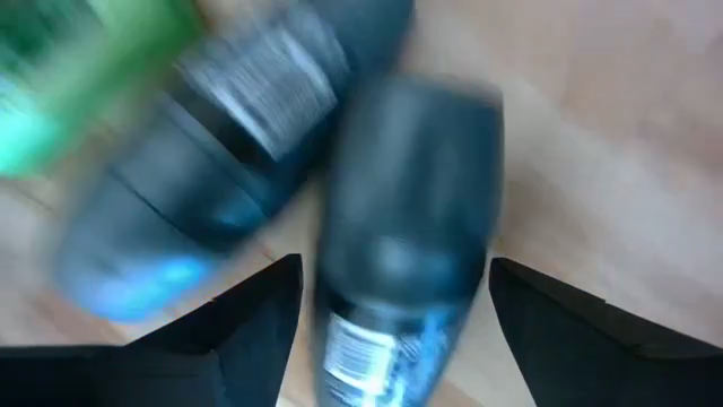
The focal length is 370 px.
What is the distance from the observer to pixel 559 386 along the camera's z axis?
0.247 ft

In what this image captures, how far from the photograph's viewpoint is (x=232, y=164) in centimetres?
9.9

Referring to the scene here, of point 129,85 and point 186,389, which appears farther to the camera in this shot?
point 129,85

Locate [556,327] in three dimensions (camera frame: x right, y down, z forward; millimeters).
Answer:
(40, 25, 76)

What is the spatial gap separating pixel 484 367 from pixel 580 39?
5.10 inches

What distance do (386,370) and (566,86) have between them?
0.387 ft

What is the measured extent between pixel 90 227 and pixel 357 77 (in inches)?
3.44

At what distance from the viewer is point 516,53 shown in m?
0.136

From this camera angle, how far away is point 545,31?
13.4cm

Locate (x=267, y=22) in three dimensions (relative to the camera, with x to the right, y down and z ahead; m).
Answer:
(-0.028, -0.053, 0.104)

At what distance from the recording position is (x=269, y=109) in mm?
100

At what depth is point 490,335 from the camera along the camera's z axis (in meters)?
0.142

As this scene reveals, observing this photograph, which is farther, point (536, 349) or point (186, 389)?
point (536, 349)

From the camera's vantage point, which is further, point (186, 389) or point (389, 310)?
point (389, 310)

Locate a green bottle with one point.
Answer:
(68, 78)

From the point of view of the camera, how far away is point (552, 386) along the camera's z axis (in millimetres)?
78

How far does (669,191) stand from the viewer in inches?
5.24
